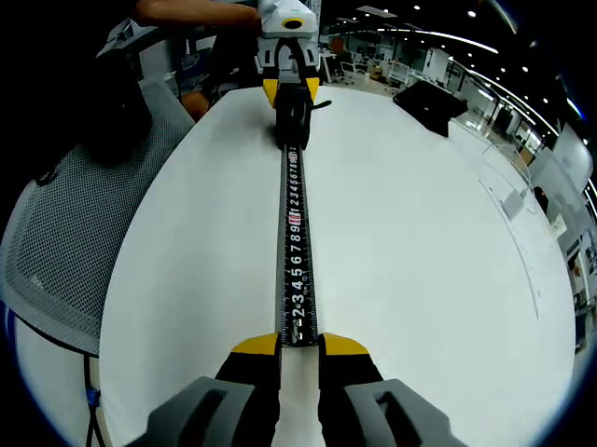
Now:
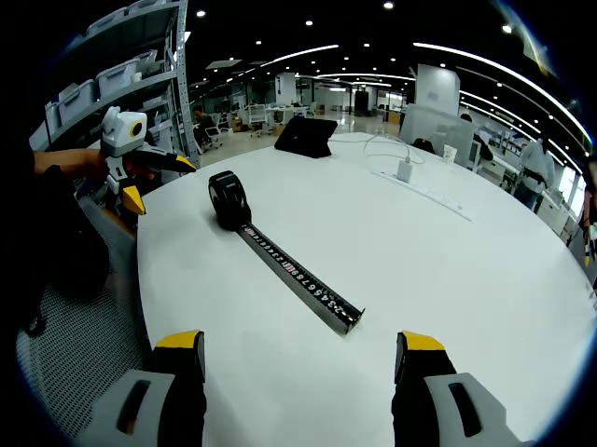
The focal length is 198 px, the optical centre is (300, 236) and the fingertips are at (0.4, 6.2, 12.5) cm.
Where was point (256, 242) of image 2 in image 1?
[287, 171]
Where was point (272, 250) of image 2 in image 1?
[297, 188]
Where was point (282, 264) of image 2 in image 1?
[290, 209]
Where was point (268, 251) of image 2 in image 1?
[289, 187]
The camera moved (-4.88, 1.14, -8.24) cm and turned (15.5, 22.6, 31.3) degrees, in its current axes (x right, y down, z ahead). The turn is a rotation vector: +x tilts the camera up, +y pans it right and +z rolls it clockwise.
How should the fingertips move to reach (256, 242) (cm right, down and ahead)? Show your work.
Same point in image 1: (287, 171)
Lens distortion: small
Without the rotation = (287, 171) rotated by (-15.5, -22.6, -31.3) degrees = (186, 260)
Disparity in x = 186 − 256 = -70 px
Pixels from centre = 186 − 300 = -114 px
Depth = (focal length × move right − pixels from centre × move ahead) ÷ disparity = (198 × (-4.88) − (-114) × (-8.24)) ÷ (-70) = (-966.24 − 939.36) ÷ (-70) = -1905.6 ÷ (-70) = 27.2 cm
Right of the camera ≈ -6.2 cm
Down from the camera ≈ 0.8 cm
Offset = (right, down, depth) − fingertips = (-6.2, 0.8, 27.2) − (0.4, 6.2, 12.5) = (-6.6, -5.4, 14.7) cm
Between the fingers? no
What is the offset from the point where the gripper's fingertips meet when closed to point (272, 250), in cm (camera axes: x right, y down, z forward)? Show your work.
Same point in image 1: (297, 188)
Lens distortion: small
Without the rotation = (297, 188) rotated by (-15.5, -22.6, -31.3) degrees = (206, 270)
Disparity in x = 206 − 272 = -66 px
Pixels from centre = 206 − 300 = -94 px
Depth = (focal length × move right − pixels from centre × move ahead) ÷ disparity = (198 × (-4.88) − (-94) × (-8.24)) ÷ (-66) = (-966.24 − 774.56) ÷ (-66) = -1740.8 ÷ (-66) = 26.4 cm
Right of the camera = (x − centre x) × depth ÷ focal length = (272 − 300) × 26.4 ÷ 198 = -3.7 cm
Down from the camera = (y − centre y) × depth ÷ focal length = (250 − 236) × 26.4 ÷ 198 = 1.9 cm
Offset = (right, down, depth) − fingertips = (-3.7, 1.9, 26.4) − (0.4, 6.2, 12.5) = (-4.1, -4.3, 13.9) cm
Between the fingers? no
